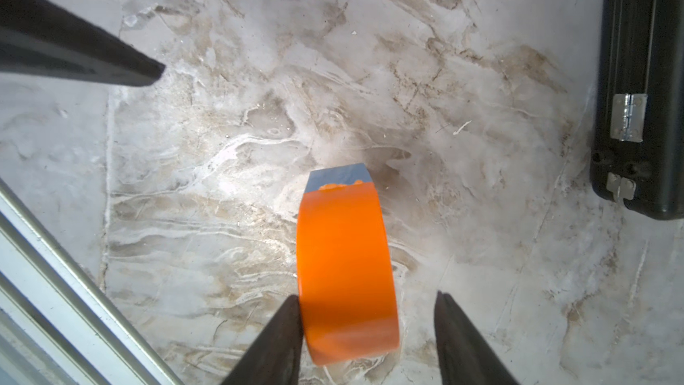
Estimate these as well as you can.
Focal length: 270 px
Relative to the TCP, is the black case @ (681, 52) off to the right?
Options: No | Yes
Yes
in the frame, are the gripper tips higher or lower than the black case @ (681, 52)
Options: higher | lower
lower
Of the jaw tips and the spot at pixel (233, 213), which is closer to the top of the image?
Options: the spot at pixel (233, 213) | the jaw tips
the spot at pixel (233, 213)
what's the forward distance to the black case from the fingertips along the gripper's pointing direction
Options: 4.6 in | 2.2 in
4.6 in
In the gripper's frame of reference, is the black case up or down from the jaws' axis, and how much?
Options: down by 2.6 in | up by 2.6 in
up by 2.6 in
